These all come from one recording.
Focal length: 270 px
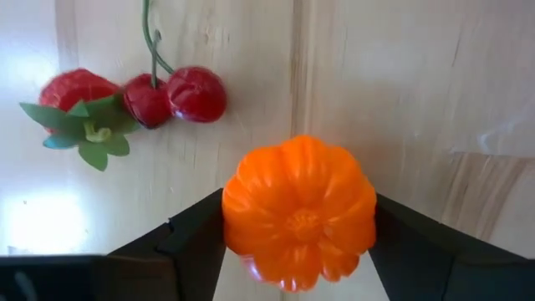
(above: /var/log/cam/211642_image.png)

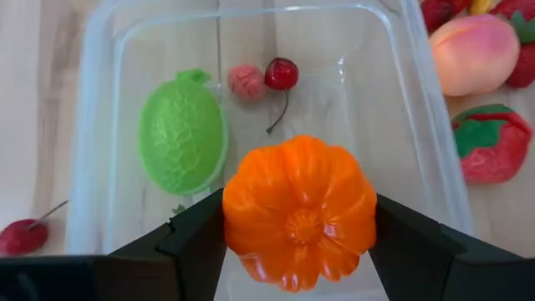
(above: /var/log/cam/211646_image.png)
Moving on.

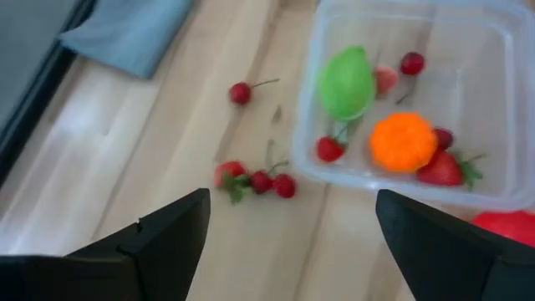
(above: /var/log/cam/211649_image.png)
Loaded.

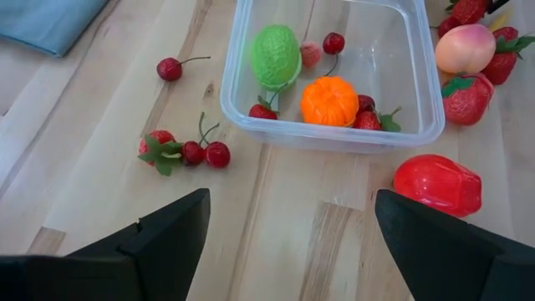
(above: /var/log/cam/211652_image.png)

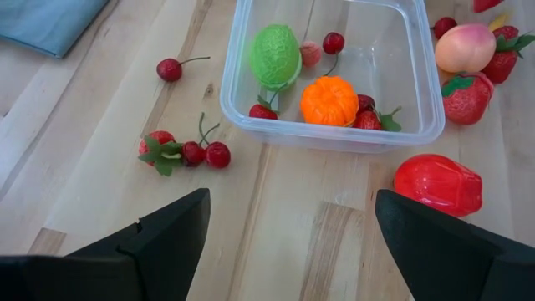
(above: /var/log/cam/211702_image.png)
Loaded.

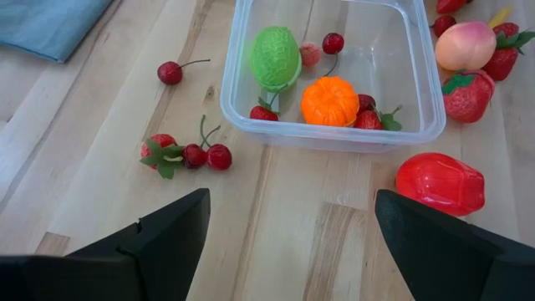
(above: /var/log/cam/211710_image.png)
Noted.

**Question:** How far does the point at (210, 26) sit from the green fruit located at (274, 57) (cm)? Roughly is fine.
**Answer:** The distance is about 12 centimeters.

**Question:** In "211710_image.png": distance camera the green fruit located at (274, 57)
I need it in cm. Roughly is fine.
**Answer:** Somewhere near 24 centimeters.

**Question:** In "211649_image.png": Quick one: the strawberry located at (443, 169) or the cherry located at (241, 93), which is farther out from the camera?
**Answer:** I'd go with the cherry.

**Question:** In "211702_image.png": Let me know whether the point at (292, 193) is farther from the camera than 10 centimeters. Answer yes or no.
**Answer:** yes

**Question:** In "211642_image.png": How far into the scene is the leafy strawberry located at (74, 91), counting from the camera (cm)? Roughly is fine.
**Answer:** Around 10 centimeters.

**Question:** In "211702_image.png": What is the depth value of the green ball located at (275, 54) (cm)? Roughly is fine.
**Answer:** Maybe 24 centimeters.

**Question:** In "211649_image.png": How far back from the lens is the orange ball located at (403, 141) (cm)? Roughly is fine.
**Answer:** 22 centimeters, roughly.

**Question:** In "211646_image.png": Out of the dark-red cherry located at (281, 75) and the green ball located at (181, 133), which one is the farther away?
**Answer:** The dark-red cherry is deeper.

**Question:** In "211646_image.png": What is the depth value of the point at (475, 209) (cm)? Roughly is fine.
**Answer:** Its depth is about 18 centimeters.

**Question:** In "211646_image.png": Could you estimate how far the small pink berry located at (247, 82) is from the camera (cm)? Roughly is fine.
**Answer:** Looks like 18 centimeters.

